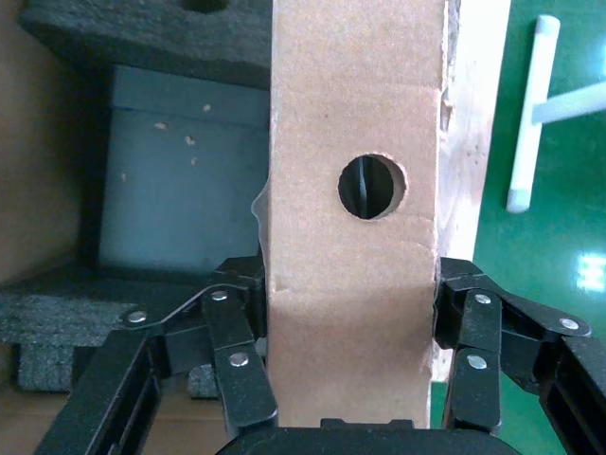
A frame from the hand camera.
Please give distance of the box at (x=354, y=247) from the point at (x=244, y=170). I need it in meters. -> 0.36 meters
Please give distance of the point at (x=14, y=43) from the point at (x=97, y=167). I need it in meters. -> 0.15 meters
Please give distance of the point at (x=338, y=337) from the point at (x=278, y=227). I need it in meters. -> 0.04 meters
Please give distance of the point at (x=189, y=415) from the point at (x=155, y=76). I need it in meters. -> 0.33 meters
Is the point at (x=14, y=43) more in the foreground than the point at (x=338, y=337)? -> Nope
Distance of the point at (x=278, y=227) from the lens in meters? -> 0.12 meters
